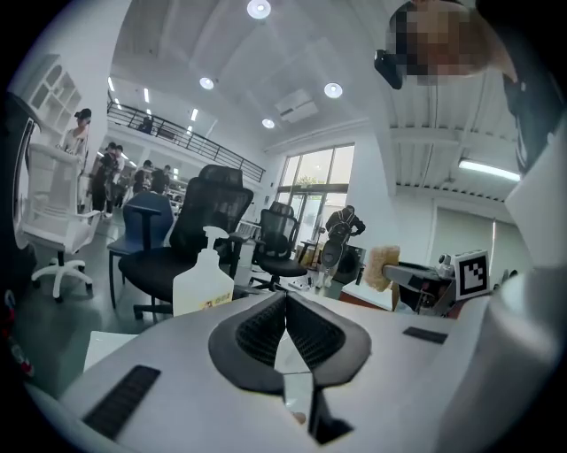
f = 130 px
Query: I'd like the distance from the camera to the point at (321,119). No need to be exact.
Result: About 161 inches.
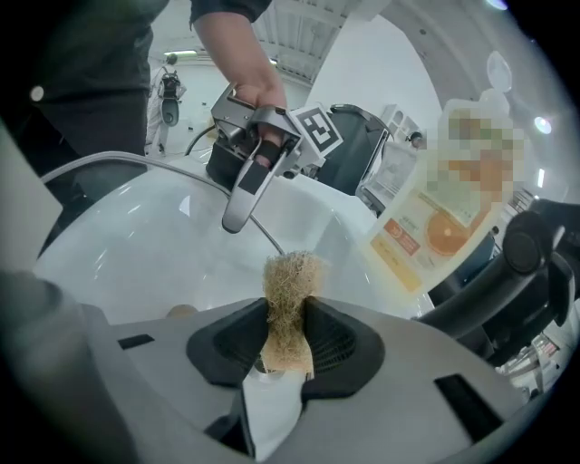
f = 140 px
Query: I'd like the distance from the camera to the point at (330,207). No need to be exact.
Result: About 11 inches.
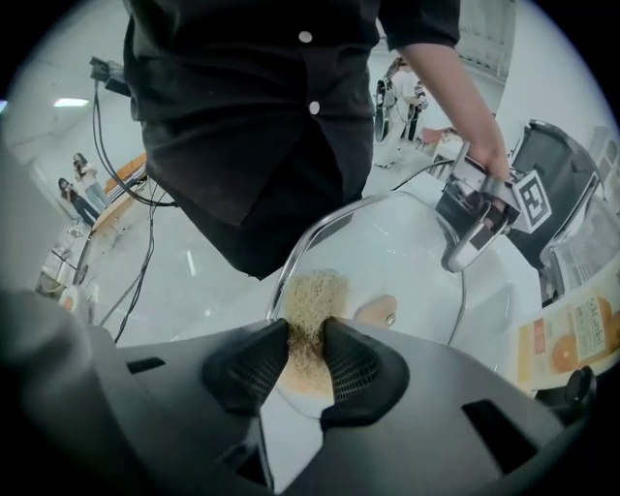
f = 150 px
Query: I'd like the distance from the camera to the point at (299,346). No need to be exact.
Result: About 4 inches.
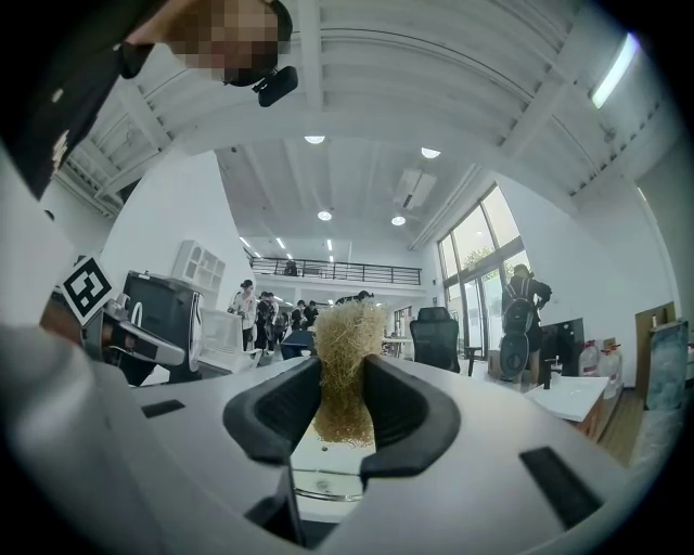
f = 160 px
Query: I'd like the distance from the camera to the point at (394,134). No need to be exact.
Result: About 43 inches.
